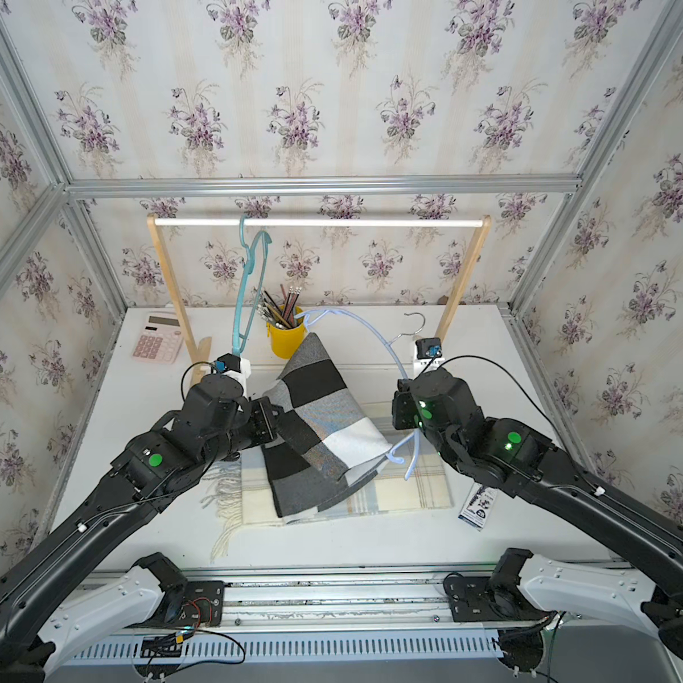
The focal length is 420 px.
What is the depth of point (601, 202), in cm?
94.5
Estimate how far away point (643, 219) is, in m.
0.837
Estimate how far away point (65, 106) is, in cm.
85.0
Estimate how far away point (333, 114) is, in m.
0.884
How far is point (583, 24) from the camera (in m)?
0.763
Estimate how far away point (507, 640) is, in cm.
71.5
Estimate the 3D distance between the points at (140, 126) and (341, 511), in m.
0.912
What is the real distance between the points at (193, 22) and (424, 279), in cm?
81.8
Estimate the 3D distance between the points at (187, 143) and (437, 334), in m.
0.711
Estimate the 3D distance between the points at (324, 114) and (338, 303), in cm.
53.7
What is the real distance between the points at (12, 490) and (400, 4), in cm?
116.7
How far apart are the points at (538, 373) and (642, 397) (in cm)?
28.1
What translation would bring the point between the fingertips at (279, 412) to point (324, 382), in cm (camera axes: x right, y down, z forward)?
8.0, -4.6, 7.2
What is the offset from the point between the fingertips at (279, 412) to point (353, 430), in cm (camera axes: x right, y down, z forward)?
12.7, 2.9, -0.3
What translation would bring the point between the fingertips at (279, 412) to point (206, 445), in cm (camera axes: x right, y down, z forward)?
-8.3, 1.2, -18.0
